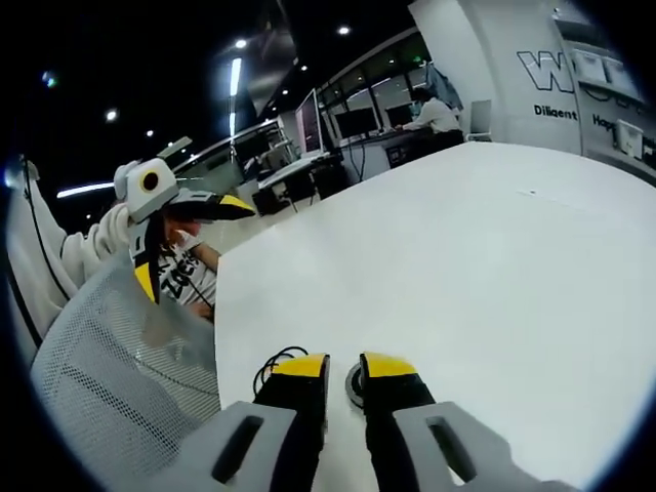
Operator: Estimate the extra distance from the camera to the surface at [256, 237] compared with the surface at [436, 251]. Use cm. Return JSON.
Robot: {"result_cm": 29.1}
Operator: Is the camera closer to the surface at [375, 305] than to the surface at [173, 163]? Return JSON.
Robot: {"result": true}
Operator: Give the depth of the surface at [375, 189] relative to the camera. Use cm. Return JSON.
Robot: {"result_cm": 56.2}
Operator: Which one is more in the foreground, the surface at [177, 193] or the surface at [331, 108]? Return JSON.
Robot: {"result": "surface at [177, 193]"}
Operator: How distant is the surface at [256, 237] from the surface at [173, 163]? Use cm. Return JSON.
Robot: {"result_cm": 556.8}
